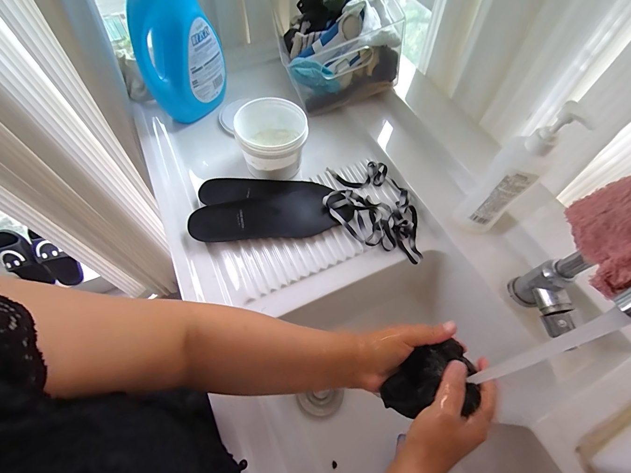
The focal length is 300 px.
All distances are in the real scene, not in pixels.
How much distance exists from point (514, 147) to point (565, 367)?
1.029 ft

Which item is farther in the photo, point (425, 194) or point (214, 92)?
point (425, 194)

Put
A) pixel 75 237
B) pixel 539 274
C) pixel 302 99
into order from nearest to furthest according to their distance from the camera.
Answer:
pixel 539 274 < pixel 302 99 < pixel 75 237

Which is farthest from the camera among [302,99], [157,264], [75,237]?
[157,264]

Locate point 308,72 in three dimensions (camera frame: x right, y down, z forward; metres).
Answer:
(-0.013, -0.317, 0.579)

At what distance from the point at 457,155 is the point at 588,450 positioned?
1.770 ft

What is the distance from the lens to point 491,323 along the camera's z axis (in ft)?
1.59

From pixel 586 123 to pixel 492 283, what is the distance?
0.26 meters

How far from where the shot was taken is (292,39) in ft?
2.18

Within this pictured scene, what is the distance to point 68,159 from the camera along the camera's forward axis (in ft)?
2.25

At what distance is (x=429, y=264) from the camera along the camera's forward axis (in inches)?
21.65

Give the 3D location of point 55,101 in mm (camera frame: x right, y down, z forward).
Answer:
(-511, -266, 590)

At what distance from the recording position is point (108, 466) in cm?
17.4

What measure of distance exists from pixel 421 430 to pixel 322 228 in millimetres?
321

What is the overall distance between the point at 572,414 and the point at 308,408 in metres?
0.38

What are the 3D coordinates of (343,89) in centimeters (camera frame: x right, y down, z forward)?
(5.9, -31.5, 64.0)

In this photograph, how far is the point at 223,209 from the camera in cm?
50.1

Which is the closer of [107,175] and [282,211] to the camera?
[282,211]

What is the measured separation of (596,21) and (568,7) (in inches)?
1.72

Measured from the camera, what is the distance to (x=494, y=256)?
0.51 meters

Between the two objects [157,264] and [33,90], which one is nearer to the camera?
[33,90]

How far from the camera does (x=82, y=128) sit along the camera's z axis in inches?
25.53

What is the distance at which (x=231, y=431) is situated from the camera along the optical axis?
355 mm
